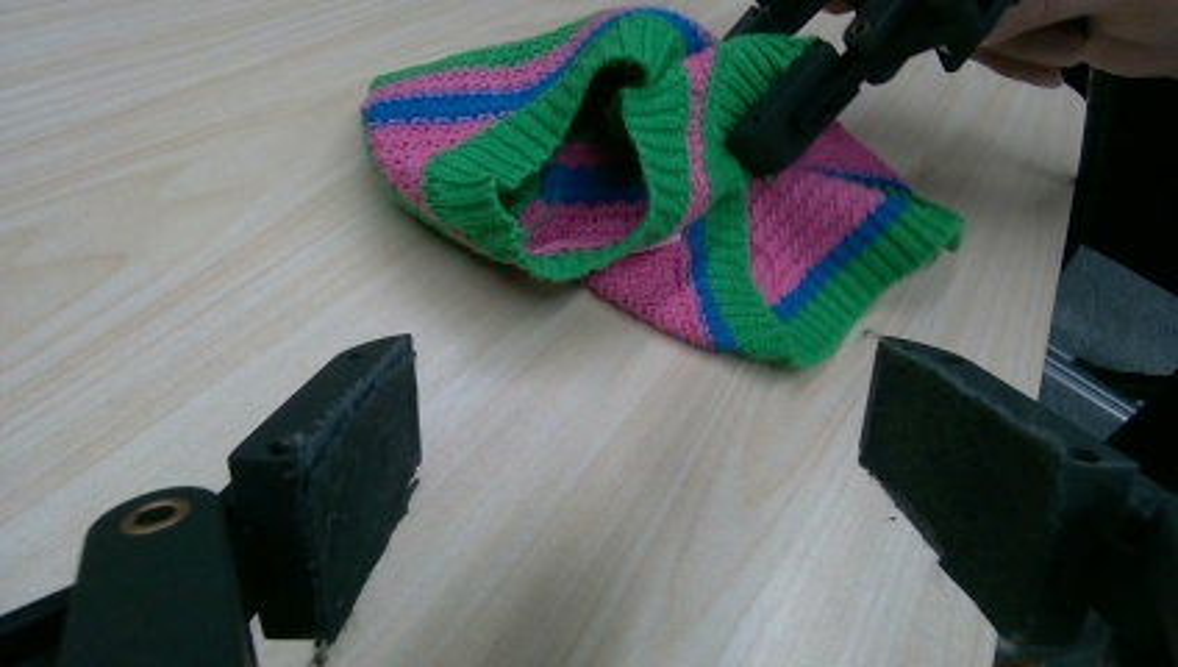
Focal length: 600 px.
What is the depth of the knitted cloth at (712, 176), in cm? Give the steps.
Physical span ~ 16.7 cm
Edge pixels: (442, 61), (920, 265)
Span in pixels = sqrt((920 - 442)**2 + (265 - 61)**2) = 520 px
Distance from the camera = focal length * physical span / span in pixels = 600 * 16.7 / 520 = 19.3 cm
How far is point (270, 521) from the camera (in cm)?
6.5
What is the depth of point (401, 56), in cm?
23.8
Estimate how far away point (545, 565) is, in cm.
13.6
